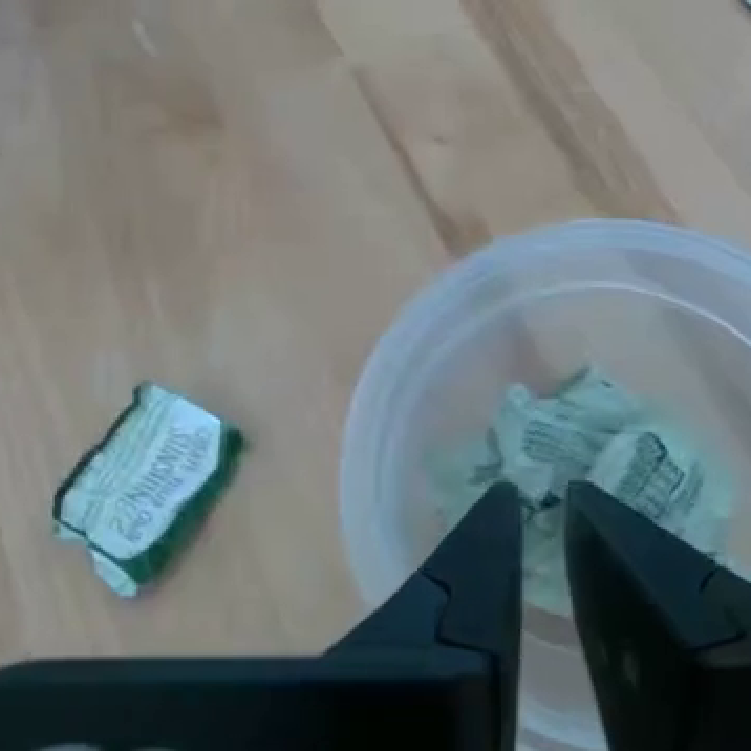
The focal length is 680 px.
Distance from the fingertips to the crumpled packet at (577,445): 0.046 m.
